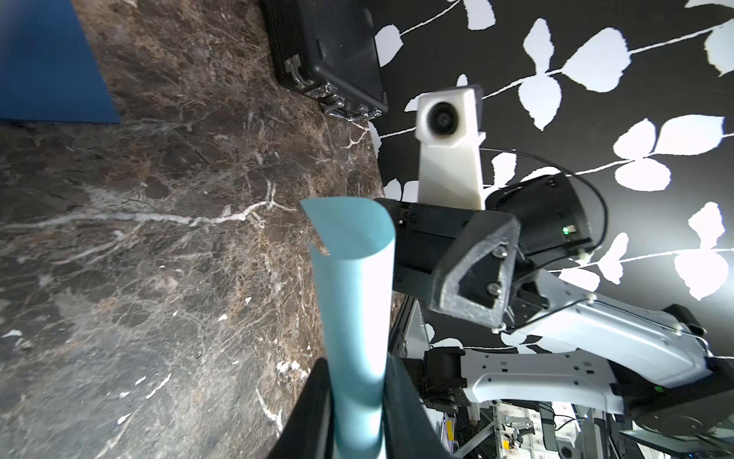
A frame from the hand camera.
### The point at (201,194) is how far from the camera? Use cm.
22.3 cm.

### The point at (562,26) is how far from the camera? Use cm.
51.0 cm.

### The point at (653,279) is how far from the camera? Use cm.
56.2 cm.

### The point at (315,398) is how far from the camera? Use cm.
7.3 cm.

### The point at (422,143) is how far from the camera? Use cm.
16.5 cm.

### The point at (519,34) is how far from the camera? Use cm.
53.9 cm.

